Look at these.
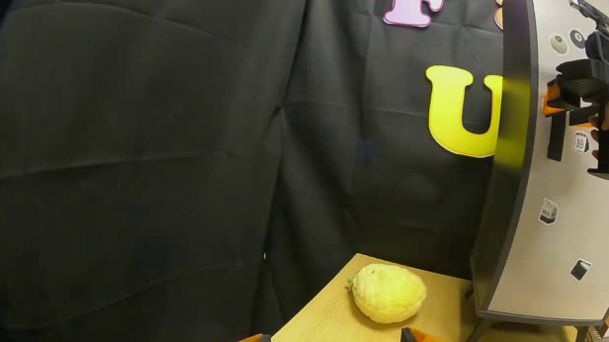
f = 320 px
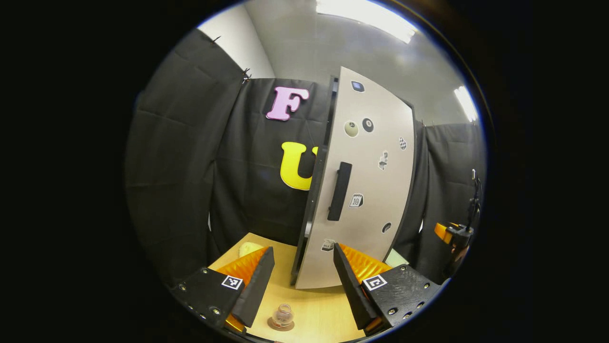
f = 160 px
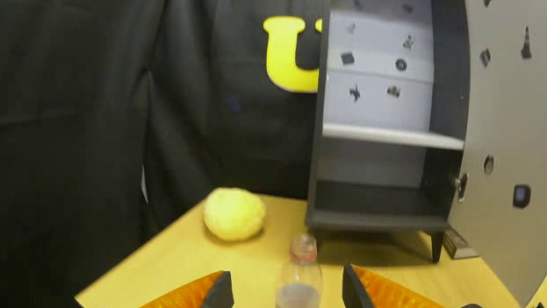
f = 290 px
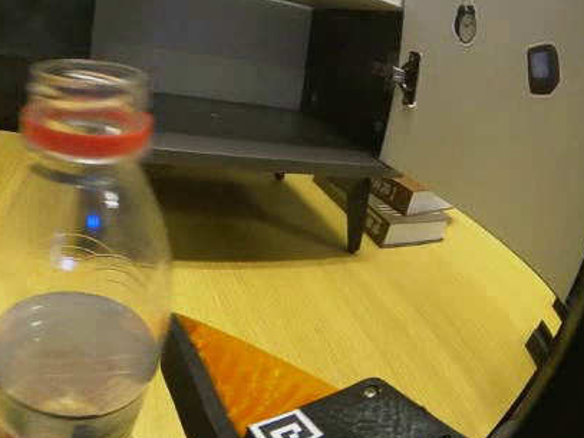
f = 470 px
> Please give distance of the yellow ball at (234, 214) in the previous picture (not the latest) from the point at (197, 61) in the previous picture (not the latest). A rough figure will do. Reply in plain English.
The distance separating the yellow ball at (234, 214) in the previous picture (not the latest) and the point at (197, 61) in the previous picture (not the latest) is roughly 76 cm.
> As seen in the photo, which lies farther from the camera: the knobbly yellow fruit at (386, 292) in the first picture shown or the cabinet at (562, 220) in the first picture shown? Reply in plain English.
Checking the knobbly yellow fruit at (386, 292) in the first picture shown against the cabinet at (562, 220) in the first picture shown, the farther from the camera turns out to be the knobbly yellow fruit.
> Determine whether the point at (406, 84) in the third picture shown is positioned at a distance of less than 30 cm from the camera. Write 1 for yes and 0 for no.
0
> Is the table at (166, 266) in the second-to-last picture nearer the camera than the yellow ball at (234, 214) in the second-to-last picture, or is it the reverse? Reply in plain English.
Of the yellow ball at (234, 214) in the second-to-last picture and the table at (166, 266) in the second-to-last picture, the one nearer the lens is the table.
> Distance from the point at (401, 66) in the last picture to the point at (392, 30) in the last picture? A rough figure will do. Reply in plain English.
Taking depth into account, the point at (392, 30) in the last picture and the point at (401, 66) in the last picture are 5 cm apart.
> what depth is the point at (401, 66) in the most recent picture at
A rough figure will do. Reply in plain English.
The camera's distance to the point at (401, 66) in the most recent picture comes out to 49 cm.
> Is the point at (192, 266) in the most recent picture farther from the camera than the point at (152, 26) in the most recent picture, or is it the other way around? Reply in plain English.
Measured from the camera, the farther of the point at (192, 266) in the most recent picture and the point at (152, 26) in the most recent picture is the point at (152, 26) in the most recent picture.
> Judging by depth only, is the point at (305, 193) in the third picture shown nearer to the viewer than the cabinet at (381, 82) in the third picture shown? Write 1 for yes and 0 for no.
0
